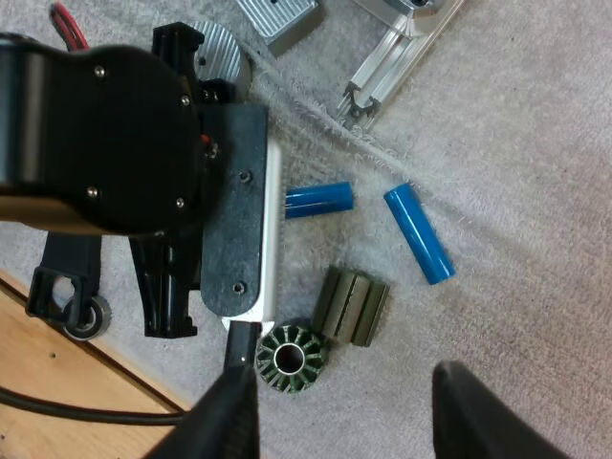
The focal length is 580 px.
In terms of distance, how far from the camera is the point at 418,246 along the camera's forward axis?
14.22 inches

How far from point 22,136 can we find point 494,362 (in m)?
0.304

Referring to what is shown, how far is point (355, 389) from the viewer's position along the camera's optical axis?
377mm

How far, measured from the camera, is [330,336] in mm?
343

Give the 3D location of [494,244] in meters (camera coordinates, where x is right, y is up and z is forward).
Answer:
(0.114, -0.004, 0.367)

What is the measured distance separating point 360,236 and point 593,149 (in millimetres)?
152

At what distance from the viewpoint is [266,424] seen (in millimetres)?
383

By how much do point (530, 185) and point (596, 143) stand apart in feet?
0.153

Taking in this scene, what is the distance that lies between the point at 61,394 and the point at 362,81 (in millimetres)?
289

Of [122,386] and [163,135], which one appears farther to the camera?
[122,386]

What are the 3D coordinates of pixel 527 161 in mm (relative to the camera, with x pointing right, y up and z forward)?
(134, 49, 366)

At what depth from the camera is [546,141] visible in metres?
0.365

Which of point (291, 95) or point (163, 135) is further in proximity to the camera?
point (291, 95)

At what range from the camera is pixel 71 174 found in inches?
6.37

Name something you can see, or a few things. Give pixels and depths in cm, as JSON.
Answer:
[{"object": "dark block", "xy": [352, 306], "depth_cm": 34.1}]

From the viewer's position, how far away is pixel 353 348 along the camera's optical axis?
37.7 centimetres

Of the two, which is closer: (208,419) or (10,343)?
(208,419)

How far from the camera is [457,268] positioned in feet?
1.213
